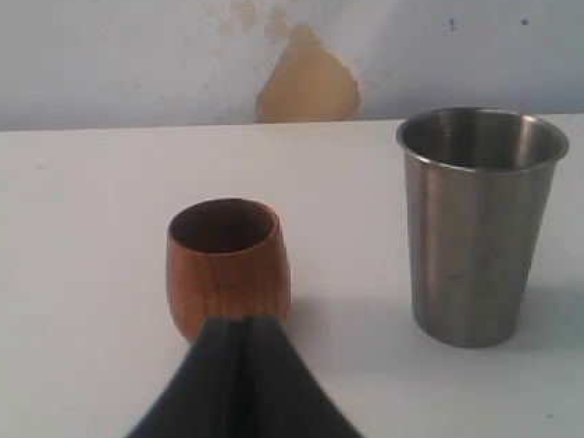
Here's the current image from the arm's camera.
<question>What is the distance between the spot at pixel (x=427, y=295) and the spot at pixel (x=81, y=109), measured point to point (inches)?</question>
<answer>Approx. 20.6 in</answer>
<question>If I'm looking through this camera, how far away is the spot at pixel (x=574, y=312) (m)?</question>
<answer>Approx. 0.449 m</answer>
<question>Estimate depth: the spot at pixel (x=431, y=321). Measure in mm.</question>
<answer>Approx. 424 mm</answer>
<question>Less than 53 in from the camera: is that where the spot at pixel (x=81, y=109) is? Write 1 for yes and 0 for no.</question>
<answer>1</answer>
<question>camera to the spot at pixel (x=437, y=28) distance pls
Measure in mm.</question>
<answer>Approx. 737 mm</answer>
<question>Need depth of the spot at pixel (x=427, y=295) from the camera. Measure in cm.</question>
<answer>Approx. 41.7 cm</answer>
